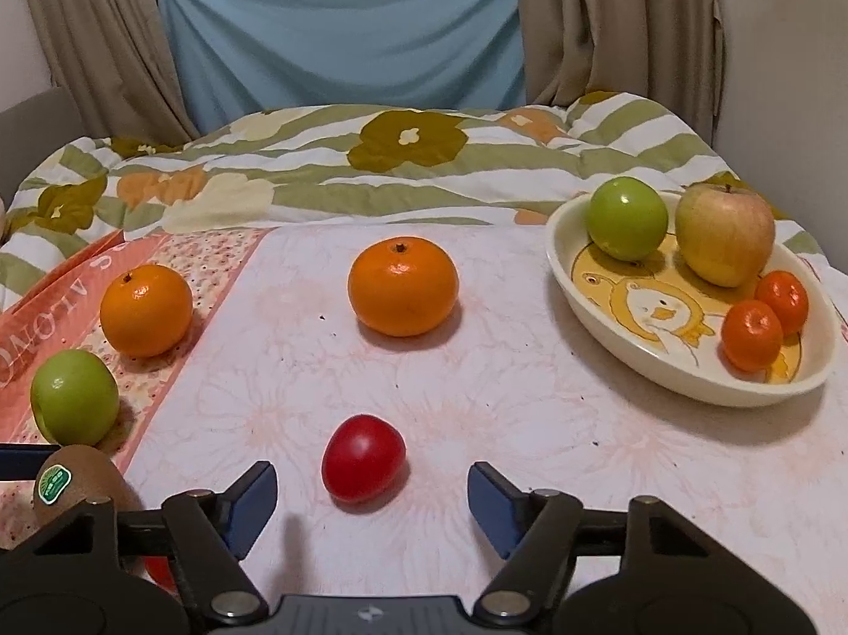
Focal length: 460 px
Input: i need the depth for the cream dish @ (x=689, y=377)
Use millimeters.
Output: 161 millimeters
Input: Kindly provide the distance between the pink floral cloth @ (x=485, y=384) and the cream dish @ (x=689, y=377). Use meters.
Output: 0.097 meters
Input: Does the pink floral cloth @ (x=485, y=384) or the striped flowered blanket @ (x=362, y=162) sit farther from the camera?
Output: The striped flowered blanket
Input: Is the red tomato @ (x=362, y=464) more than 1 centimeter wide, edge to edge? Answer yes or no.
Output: Yes
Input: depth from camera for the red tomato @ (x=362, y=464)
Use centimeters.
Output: 17.2 centimeters
